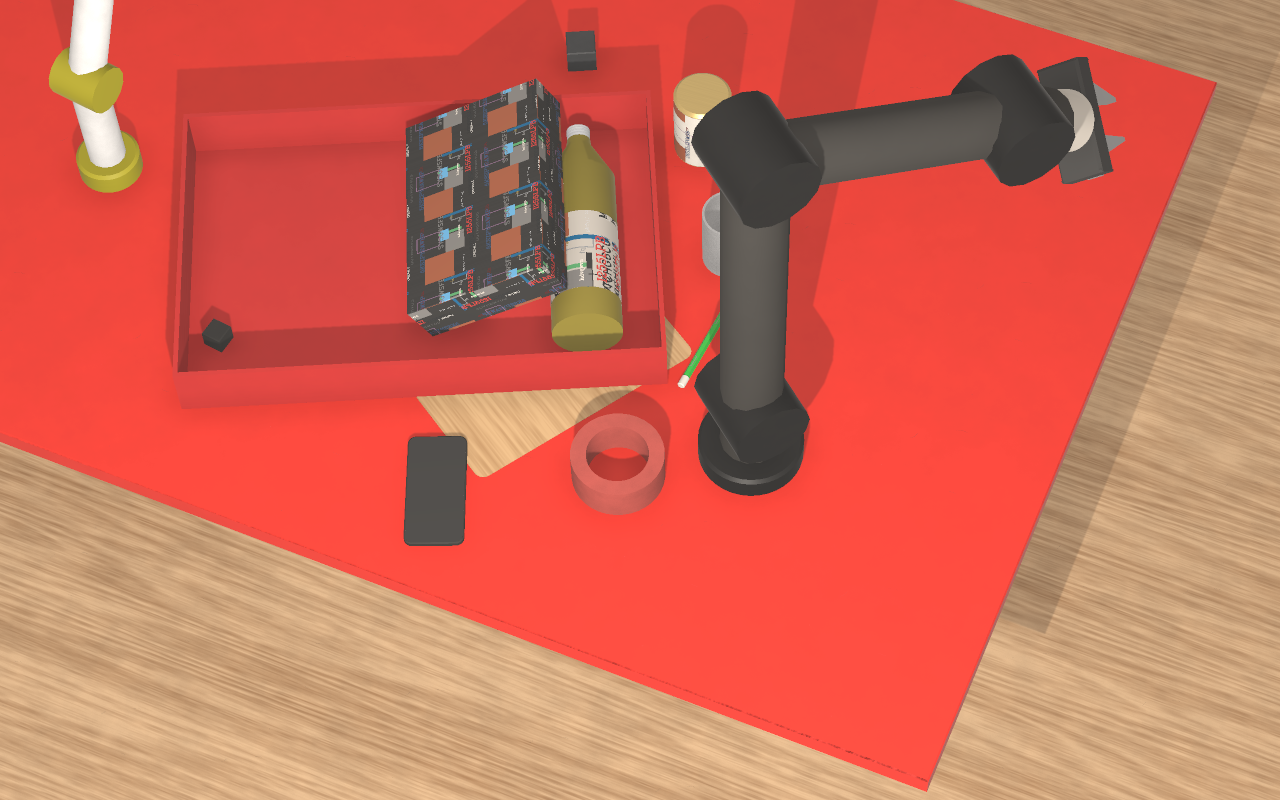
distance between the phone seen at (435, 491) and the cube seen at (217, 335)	0.35m
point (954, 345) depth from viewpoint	3.68m
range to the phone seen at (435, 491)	3.57m
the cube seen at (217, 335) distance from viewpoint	3.67m
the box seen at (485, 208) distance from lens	3.67m
